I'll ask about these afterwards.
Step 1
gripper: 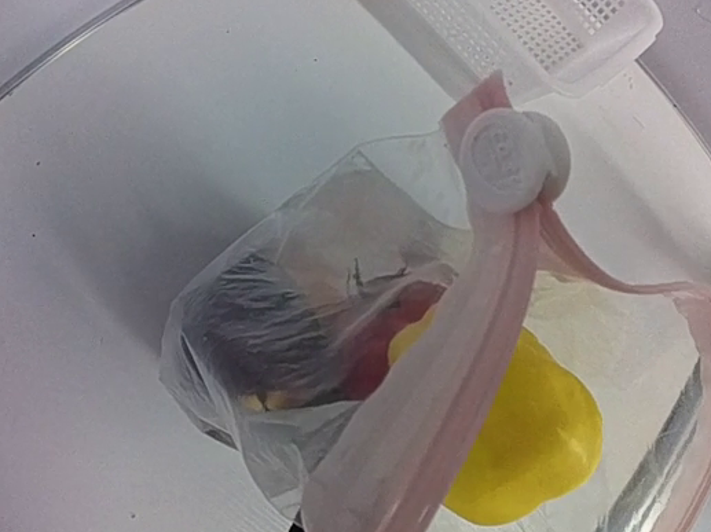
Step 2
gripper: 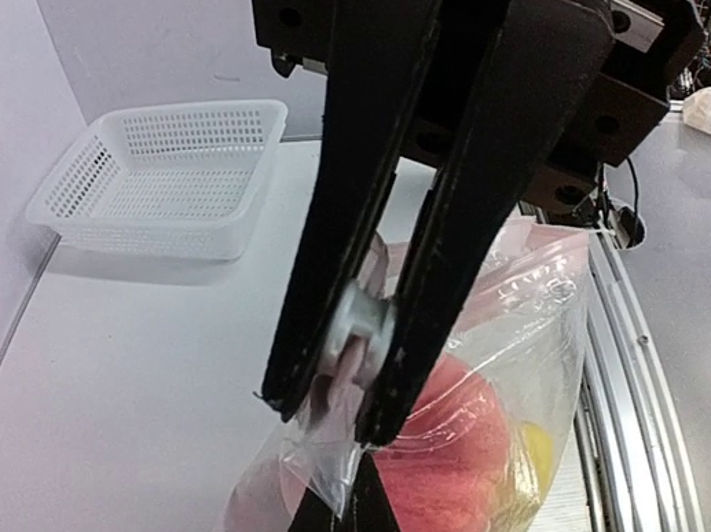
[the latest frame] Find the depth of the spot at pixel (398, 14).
about 0.065 meters
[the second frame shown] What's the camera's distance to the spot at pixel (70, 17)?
about 0.603 meters
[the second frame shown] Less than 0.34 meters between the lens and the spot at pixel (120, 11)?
no
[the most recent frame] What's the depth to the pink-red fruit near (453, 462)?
about 0.118 meters
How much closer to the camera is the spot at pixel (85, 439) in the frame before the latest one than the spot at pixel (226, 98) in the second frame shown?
0.428 meters
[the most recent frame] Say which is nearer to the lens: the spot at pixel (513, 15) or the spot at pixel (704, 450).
the spot at pixel (513, 15)
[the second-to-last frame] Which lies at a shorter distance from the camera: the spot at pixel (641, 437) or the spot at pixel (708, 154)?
the spot at pixel (641, 437)
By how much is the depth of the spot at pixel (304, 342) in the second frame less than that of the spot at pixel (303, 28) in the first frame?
0.350 meters
